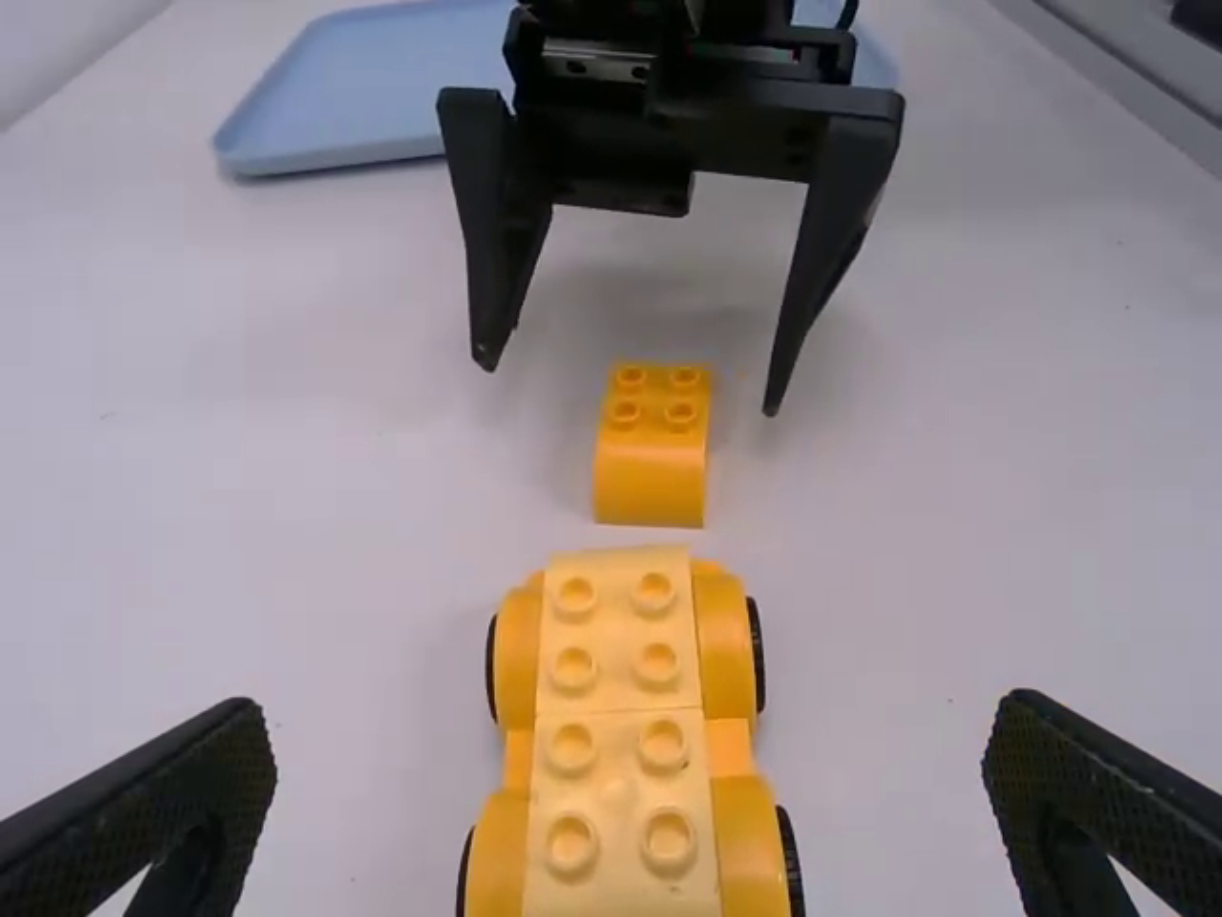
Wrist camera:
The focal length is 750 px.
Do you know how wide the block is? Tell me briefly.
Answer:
Just about 3.2 centimeters.
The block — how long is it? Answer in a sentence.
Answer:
I'd guess 5.1 centimeters.
